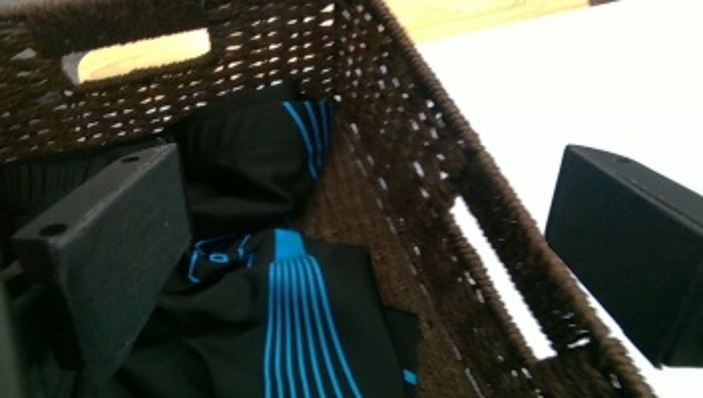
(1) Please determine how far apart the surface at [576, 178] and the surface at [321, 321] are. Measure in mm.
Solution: Around 147 mm.
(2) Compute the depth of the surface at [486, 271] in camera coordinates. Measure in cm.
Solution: I'd estimate 20.8 cm.
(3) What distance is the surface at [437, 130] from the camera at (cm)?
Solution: Around 20.6 cm.
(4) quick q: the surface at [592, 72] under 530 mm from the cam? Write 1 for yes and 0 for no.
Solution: 1
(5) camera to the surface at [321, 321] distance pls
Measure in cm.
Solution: Roughly 20.8 cm from the viewpoint.
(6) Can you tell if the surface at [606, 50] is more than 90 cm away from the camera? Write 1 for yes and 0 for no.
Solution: 0
